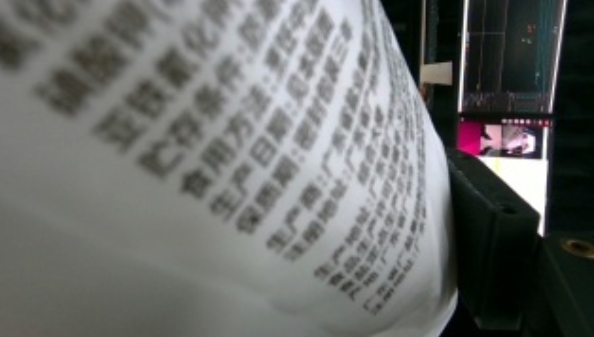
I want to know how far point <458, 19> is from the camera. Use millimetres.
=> 2065 millimetres.
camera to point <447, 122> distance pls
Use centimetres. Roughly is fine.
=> 217 centimetres.
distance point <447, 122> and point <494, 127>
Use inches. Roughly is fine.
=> 10 inches.
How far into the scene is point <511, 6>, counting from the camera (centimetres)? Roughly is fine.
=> 197 centimetres.
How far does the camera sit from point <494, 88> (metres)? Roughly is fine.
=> 2.07 metres.
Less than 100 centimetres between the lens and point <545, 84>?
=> No.
